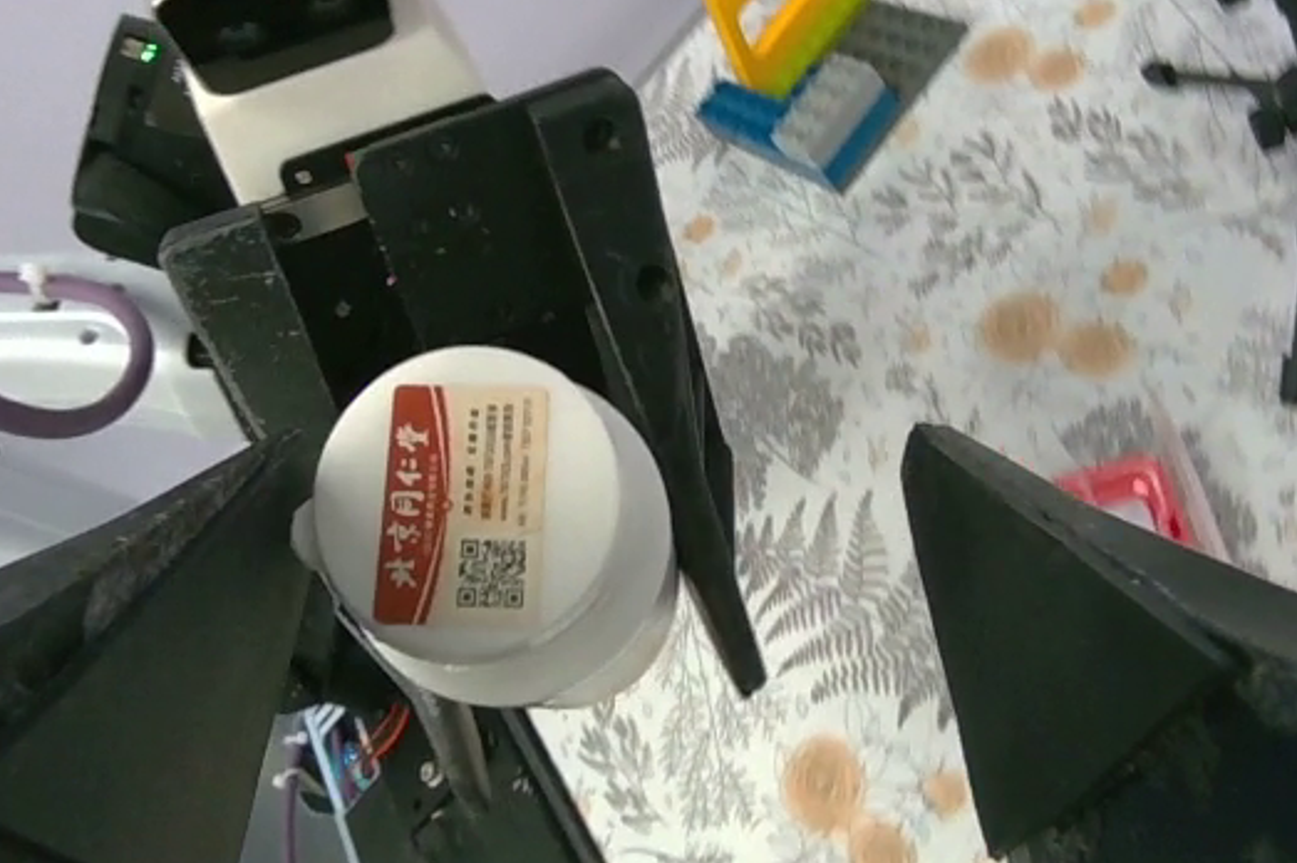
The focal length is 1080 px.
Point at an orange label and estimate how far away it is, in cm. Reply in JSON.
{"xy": [457, 576], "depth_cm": 12.8}
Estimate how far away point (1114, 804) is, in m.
0.088
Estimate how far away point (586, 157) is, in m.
0.219
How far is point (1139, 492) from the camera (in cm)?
45.3
